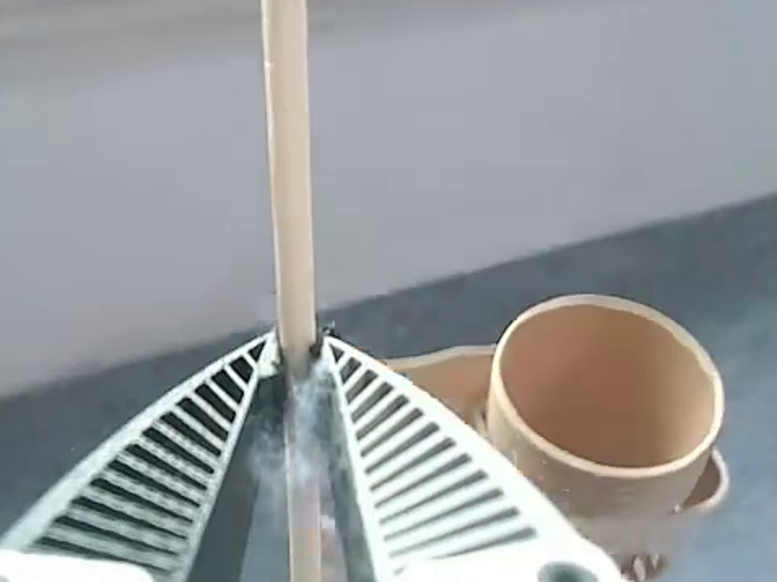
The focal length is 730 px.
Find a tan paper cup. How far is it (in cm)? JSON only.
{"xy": [607, 397], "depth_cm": 29.1}
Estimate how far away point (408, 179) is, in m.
0.507
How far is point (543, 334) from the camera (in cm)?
27.9
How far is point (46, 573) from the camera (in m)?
0.075
